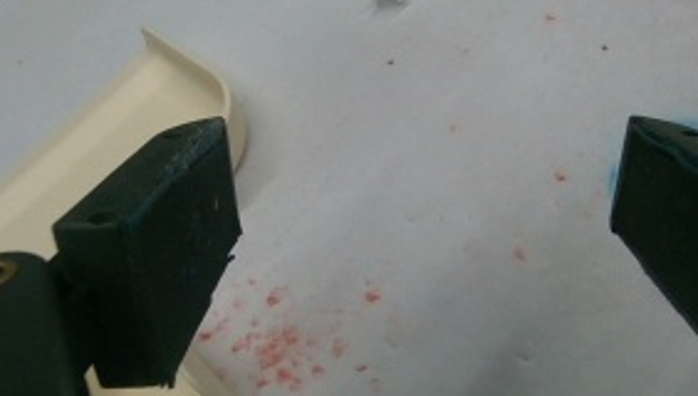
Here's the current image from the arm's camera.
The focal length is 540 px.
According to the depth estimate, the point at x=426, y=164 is 18.2 centimeters from the camera.
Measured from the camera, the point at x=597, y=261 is 14.6 centimeters away.
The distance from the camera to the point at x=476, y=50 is 20.1 centimeters.
